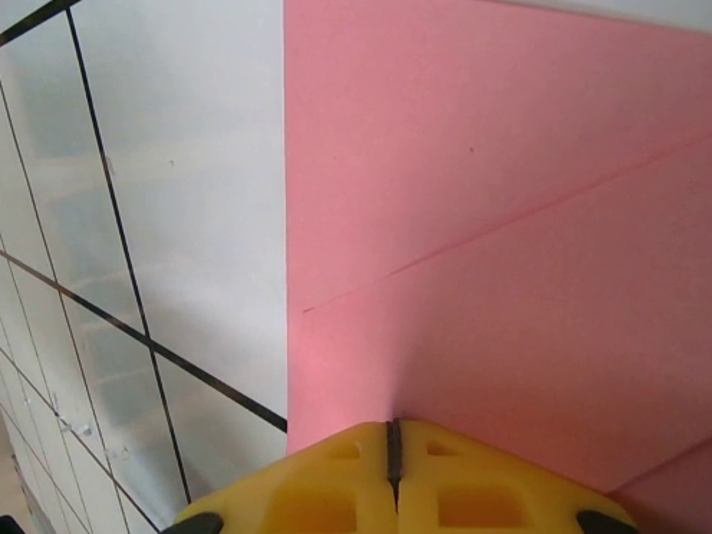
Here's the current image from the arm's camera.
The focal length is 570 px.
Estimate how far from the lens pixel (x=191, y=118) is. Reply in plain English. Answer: About 4.6in from the camera.
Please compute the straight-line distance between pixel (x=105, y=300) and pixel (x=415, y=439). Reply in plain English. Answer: That's roughly 6.2in.
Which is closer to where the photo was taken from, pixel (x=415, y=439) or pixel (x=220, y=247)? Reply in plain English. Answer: Pixel (x=415, y=439) is in front.
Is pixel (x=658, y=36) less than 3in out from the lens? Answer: Yes
